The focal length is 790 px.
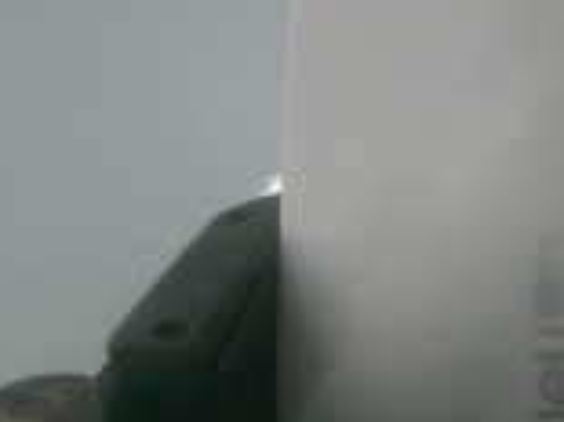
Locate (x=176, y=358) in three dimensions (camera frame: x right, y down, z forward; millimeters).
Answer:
(-9, 13, 72)

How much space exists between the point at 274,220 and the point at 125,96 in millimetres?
79

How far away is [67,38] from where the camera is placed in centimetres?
16.9

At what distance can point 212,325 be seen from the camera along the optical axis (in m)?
0.075

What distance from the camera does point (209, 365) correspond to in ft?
0.240

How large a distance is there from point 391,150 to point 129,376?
3.6 centimetres

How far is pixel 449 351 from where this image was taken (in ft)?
0.277

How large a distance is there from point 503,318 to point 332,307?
0.062 ft

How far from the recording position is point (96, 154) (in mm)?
164

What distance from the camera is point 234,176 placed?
0.518 ft

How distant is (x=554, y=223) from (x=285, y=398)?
3.5 cm

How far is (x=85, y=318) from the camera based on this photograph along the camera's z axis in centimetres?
16.1

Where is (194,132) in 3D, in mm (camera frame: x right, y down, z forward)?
(-16, -15, 160)

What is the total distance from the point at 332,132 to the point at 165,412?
35 millimetres

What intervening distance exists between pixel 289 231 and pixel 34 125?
93 millimetres

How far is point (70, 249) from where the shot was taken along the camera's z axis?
163 mm

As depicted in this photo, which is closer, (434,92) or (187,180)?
(434,92)

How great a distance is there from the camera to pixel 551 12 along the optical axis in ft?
0.286

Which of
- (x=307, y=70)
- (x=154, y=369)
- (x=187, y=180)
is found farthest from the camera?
(x=187, y=180)

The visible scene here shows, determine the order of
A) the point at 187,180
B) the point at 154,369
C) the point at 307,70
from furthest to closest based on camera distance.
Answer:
the point at 187,180, the point at 307,70, the point at 154,369

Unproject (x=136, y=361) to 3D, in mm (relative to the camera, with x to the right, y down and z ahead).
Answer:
(-12, 13, 73)

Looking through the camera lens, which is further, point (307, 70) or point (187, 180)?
point (187, 180)
